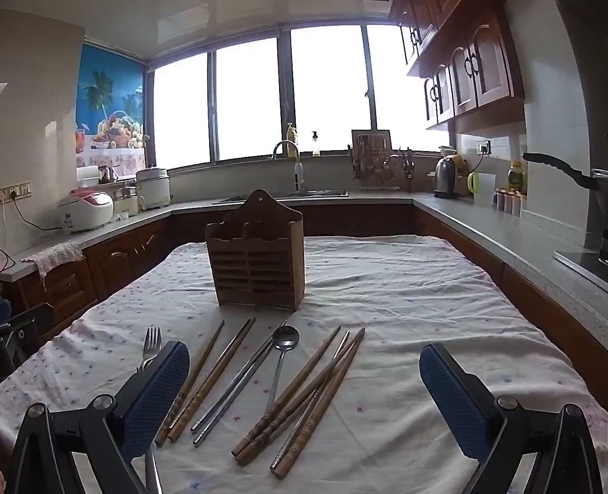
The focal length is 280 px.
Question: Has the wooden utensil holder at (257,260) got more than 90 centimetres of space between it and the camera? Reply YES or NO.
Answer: NO

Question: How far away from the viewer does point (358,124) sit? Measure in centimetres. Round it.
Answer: About 198 centimetres from the camera.

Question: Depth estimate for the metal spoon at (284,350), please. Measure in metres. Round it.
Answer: 0.33 metres or so.

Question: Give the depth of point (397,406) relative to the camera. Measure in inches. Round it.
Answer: The depth is 9 inches.

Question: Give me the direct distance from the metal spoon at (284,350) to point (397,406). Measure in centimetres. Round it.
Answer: 16 centimetres or so.

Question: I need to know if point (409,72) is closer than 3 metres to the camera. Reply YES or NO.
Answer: YES

